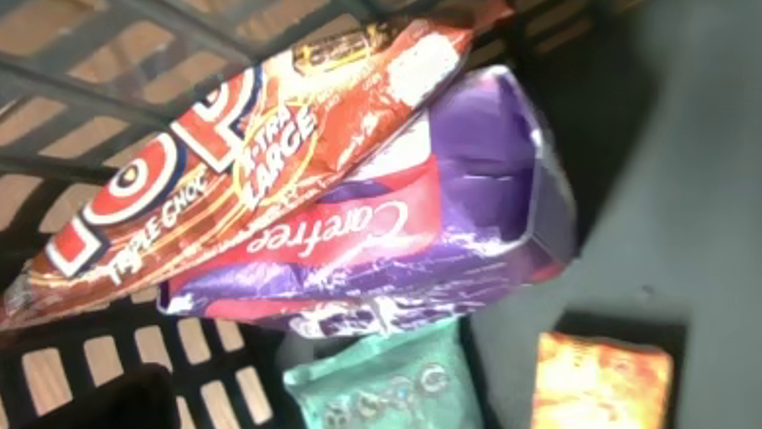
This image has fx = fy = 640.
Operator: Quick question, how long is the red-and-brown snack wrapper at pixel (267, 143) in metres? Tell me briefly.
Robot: About 0.181m, I think.
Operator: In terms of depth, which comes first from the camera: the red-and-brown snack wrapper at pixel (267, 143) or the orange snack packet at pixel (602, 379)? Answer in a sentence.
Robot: The red-and-brown snack wrapper is the nearer one.
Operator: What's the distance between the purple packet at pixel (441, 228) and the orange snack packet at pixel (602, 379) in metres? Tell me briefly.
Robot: Roughly 0.120m in a straight line.
